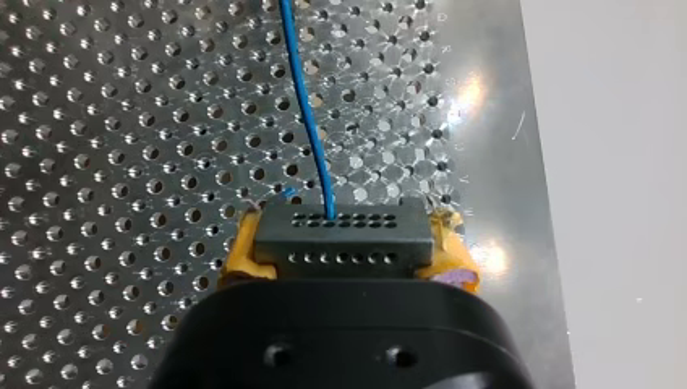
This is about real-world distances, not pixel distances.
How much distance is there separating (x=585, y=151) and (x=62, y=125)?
1.084 feet

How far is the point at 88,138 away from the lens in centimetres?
30.0

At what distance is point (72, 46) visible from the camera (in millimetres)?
303

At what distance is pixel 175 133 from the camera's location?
301 mm

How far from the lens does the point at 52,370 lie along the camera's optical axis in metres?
0.29

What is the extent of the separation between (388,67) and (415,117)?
0.117ft

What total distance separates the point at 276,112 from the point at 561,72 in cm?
18.7

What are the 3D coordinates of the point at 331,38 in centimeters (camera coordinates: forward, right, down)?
(30.4, -0.9, -10.6)

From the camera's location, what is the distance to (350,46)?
0.30 m

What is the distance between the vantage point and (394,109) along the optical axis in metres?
0.30

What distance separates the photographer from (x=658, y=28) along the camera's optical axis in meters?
0.32

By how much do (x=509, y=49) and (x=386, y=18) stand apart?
8.2cm

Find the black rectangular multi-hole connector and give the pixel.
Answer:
(339, 235)

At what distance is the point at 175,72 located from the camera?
0.30 meters

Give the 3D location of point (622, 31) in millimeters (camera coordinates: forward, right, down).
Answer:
(323, 183, -116)
